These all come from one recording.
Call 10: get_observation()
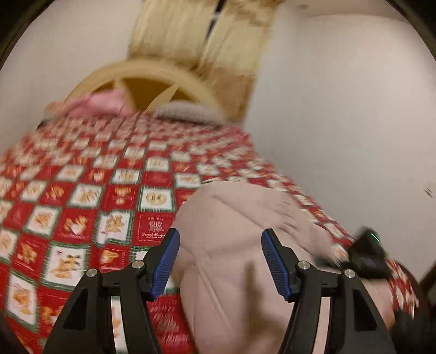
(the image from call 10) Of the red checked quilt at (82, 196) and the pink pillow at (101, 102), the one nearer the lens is the red checked quilt.
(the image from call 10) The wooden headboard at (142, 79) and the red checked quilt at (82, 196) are 135.0cm apart.
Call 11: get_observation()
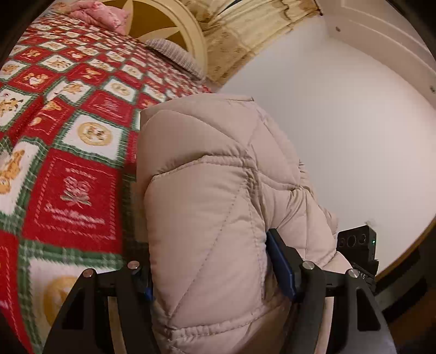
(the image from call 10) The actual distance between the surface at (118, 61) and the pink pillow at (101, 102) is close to 57.0cm.
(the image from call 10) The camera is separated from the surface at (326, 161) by 134.4cm.
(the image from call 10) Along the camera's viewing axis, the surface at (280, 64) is 153.5cm out.
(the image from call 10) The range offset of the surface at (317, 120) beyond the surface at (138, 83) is 19.3cm.
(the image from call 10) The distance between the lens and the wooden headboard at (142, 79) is 118.5cm.
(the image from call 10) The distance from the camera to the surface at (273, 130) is 196.5cm.
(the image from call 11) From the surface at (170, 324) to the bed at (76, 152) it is 17.0cm.
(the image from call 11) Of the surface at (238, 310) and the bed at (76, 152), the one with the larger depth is the bed at (76, 152).
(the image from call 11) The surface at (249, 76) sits 168.6cm from the camera.
